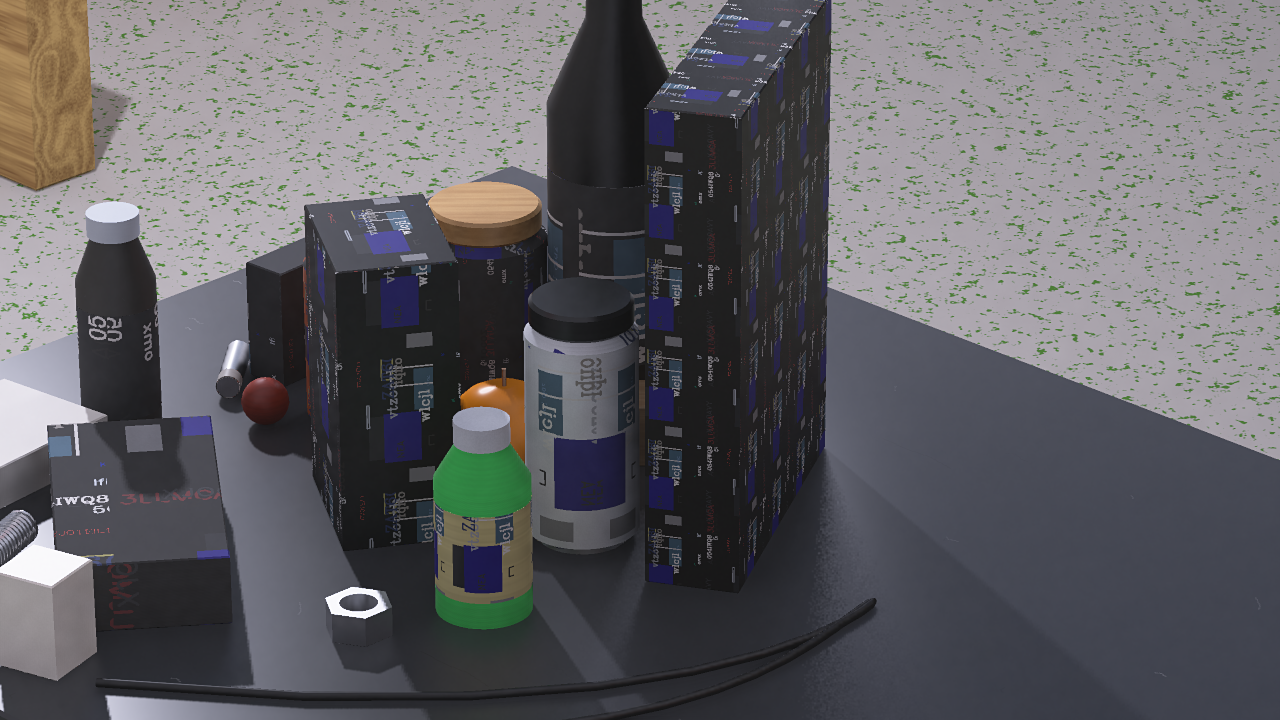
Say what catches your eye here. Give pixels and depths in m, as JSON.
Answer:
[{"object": "ball", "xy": [265, 401], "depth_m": 2.912}, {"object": "nut", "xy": [359, 616], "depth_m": 2.677}]

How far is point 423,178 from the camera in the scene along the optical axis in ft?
17.386

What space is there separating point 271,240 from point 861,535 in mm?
2414

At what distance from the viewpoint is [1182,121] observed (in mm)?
5439

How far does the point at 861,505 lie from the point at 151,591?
1.332 ft

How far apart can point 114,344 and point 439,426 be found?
0.224m

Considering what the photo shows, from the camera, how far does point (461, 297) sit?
2900 millimetres

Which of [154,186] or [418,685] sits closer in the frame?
[418,685]

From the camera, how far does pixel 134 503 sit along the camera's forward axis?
274.7cm

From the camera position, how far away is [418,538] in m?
2.790

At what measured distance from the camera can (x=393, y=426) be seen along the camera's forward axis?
9.050ft

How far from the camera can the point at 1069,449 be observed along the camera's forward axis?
9.507 feet

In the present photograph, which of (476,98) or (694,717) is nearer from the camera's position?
(694,717)

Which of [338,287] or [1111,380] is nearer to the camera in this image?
[338,287]

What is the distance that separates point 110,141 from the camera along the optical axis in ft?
17.692

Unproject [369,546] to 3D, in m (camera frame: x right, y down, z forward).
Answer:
(-0.147, 0.101, 2.785)

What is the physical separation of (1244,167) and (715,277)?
8.950 feet

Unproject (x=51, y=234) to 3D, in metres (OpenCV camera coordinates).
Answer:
(-0.593, -0.126, 5.168)
